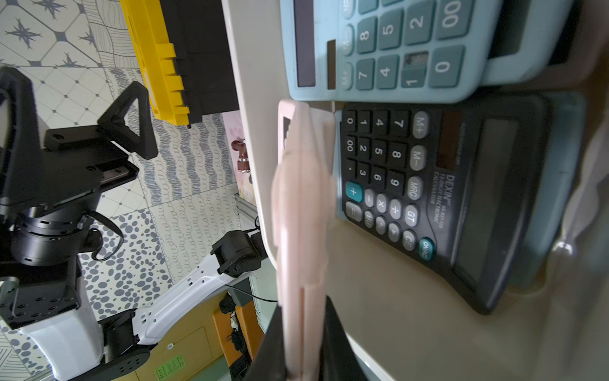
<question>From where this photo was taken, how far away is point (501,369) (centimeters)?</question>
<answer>11</answer>
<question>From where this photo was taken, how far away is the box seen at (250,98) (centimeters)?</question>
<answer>19</answer>
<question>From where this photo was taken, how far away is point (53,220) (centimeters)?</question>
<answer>22</answer>
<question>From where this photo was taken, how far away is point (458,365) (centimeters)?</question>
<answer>12</answer>
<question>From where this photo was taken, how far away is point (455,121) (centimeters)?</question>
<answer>13</answer>
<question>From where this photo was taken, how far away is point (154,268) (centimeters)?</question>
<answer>67</answer>
